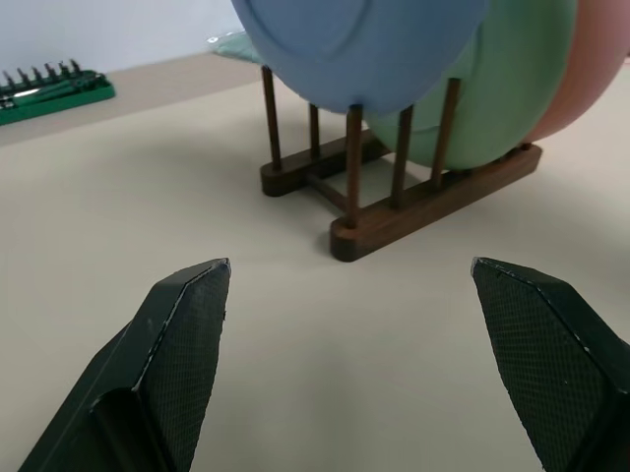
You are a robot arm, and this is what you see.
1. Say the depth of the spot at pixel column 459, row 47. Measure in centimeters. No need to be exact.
17
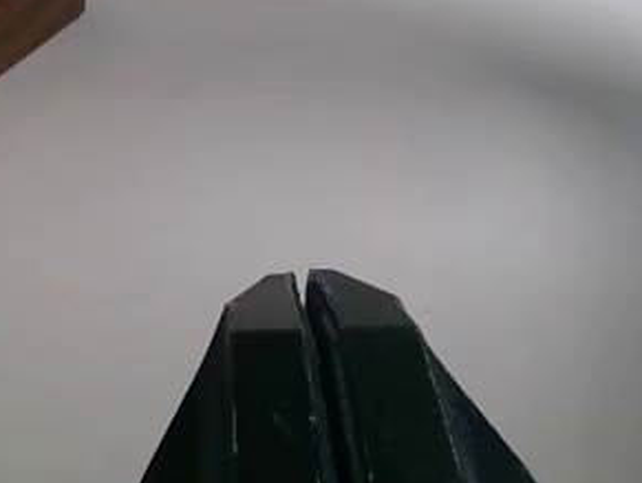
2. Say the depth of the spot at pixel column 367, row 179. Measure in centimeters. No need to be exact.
22
